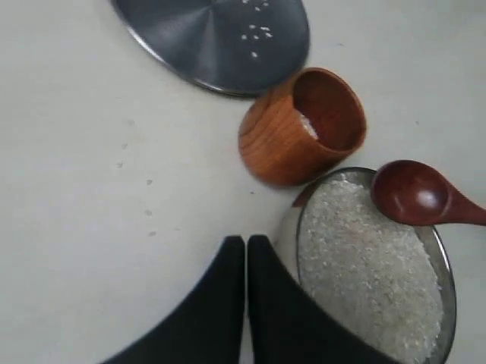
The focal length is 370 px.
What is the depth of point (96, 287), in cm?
21.3
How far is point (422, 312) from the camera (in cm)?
25.1
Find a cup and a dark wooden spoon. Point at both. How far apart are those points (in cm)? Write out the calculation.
Cup: at (311, 142), depth ≈ 23.0 cm
Dark wooden spoon: at (411, 192), depth ≈ 24.7 cm
Gap across the image ≈ 7.5 cm
Depth gap = 24.7 − 23.0 = 1.7 cm
Total distance = √(gap across the image² + depth gap²) = √(7.5² + 1.7²) = 7.7 cm
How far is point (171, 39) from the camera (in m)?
0.303
